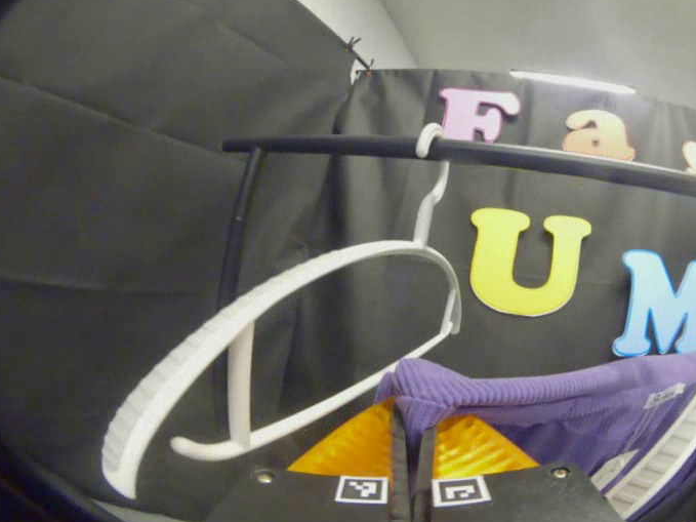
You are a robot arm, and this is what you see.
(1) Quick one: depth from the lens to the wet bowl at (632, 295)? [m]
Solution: No wet bowl in view
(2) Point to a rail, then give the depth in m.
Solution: (567, 160), 0.162 m
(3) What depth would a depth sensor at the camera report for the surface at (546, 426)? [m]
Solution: Approx. 0.127 m
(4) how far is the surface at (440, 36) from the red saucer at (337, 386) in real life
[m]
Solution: No red saucer visible
